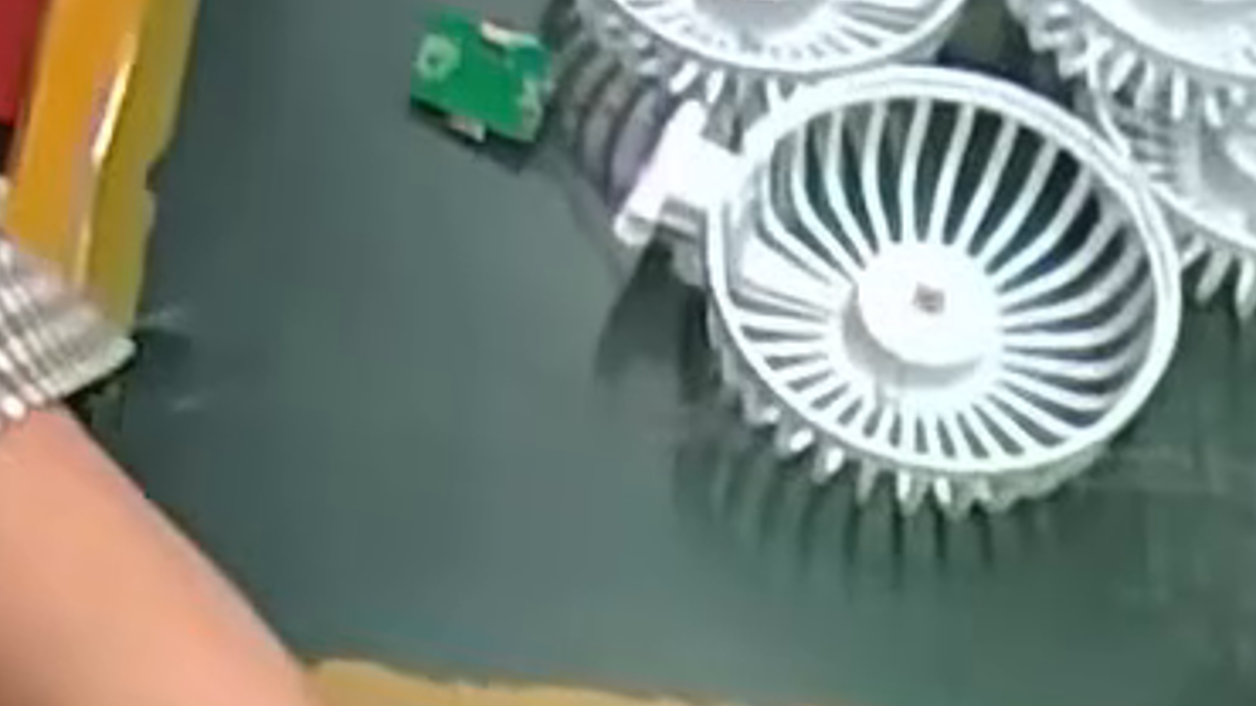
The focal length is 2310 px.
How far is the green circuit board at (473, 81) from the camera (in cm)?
50.0
